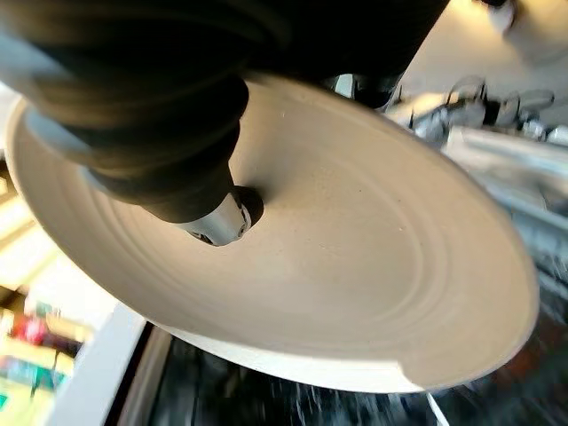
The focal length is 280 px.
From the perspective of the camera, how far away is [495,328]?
0.110m

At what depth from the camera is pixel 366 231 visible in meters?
0.119

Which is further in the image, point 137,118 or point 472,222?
point 472,222

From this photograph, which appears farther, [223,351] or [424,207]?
[223,351]

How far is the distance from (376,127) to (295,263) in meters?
0.103

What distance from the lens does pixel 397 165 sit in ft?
0.253

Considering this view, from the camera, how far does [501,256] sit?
0.087m

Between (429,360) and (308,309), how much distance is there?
71 mm

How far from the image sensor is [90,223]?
15.3 cm

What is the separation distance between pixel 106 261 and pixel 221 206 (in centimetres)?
11.9

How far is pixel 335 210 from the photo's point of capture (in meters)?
0.120

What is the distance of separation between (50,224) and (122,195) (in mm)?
107

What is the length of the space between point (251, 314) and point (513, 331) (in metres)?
0.146

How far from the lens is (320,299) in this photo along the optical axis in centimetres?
17.4

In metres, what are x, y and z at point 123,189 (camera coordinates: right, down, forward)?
(-0.034, -0.009, 0.066)

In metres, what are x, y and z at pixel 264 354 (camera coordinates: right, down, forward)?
(-0.004, 0.096, 0.211)

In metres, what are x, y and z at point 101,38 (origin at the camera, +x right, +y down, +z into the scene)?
(-0.025, -0.028, 0.042)

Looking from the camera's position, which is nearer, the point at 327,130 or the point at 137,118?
the point at 137,118

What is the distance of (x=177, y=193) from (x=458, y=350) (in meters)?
0.145

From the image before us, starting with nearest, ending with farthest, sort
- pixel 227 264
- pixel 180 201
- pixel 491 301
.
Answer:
pixel 180 201 → pixel 491 301 → pixel 227 264

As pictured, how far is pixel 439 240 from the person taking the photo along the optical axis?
0.322 feet

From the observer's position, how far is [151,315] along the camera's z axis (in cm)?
20.2

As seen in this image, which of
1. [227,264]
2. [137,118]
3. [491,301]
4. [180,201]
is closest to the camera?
[137,118]
